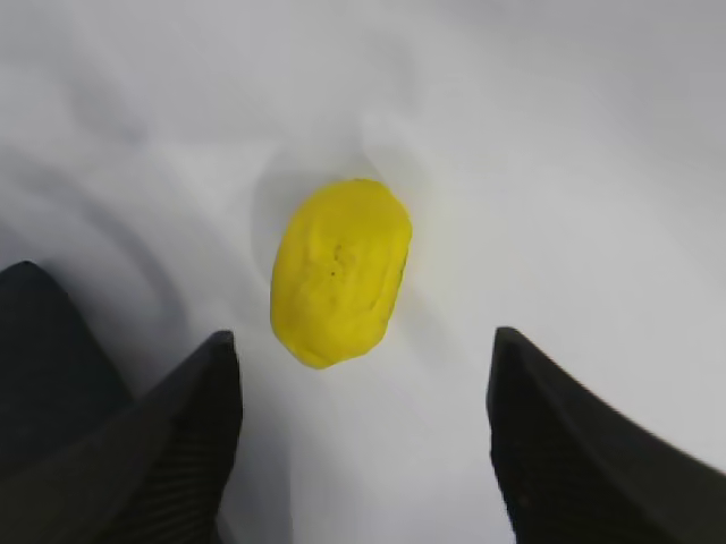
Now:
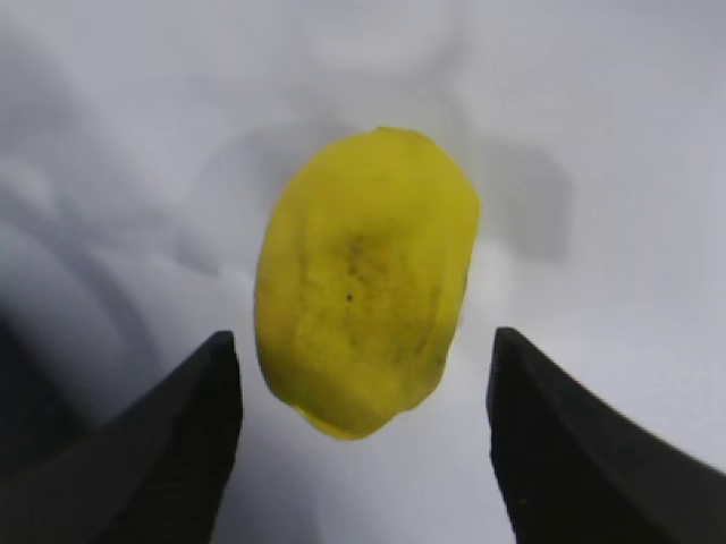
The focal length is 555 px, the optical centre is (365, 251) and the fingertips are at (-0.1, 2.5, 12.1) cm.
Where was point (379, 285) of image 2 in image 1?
[350, 267]
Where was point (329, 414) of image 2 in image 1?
[312, 347]
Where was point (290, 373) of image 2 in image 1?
[291, 318]
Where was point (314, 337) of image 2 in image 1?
[309, 295]
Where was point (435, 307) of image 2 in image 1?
[382, 284]
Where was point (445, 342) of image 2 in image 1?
[387, 308]
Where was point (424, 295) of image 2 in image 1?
[377, 275]
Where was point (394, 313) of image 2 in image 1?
[358, 284]
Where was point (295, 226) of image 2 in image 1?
[303, 229]
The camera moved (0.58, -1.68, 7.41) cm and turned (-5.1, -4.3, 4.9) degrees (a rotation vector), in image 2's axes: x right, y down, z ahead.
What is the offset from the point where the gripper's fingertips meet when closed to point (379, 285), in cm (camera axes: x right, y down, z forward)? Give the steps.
Match in image 1: (350, 267)
Lens distortion: small
Without the rotation = (350, 267) rotated by (5.1, 4.3, -4.9) degrees = (391, 217)
Shift in y = 217 - 285 = -68 px
Pixels from centre = 217 - 251 = -34 px
Depth = (focal length * move down - pixels from centre * move ahead) / shift = (555 * (-1.68) - (-34) * 7.41) / (-68) = (-932.4 - (-251.94)) / (-68) = -680.46 / (-68) = 10.0 cm
Right of the camera = (x - centre x) * depth / focal length = (379 - 365) * 10.0 / 555 = 0.3 cm
Down from the camera = (y - centre y) * depth / focal length = (285 - 251) * 10.0 / 555 = 0.6 cm
From the fingertips = (right, down, depth) - fingertips = (0.3, 0.6, 10.0) - (-0.1, 2.5, 12.1) = (0.4, -1.9, -2.1) cm
Would closing now pinch that exact spot? no
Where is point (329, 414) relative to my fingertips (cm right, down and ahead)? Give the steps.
Match in image 1: (312, 347)
Lens distortion: small
Without the rotation = (312, 347) rotated by (5.1, 4.3, -4.9) degrees = (360, 299)
Shift in y = 299 - 414 = -115 px
Pixels from centre = 299 - 251 = 48 px
Depth = (focal length * move down - pixels from centre * move ahead) / shift = (555 * (-1.68) - 48 * 7.41) / (-115) = (-932.4 - 355.68) / (-115) = -1288.08 / (-115) = 11.2 cm
Right of the camera = (x - centre x) * depth / focal length = (329 - 365) * 11.2 / 555 = -0.7 cm
Down from the camera = (y - centre y) * depth / focal length = (414 - 251) * 11.2 / 555 = 3.3 cm
From the fingertips = (right, down, depth) - fingertips = (-0.7, 3.3, 11.2) - (-0.1, 2.5, 12.1) = (-0.6, 0.8, -0.9) cm
Would closing now pinch that exact spot? yes
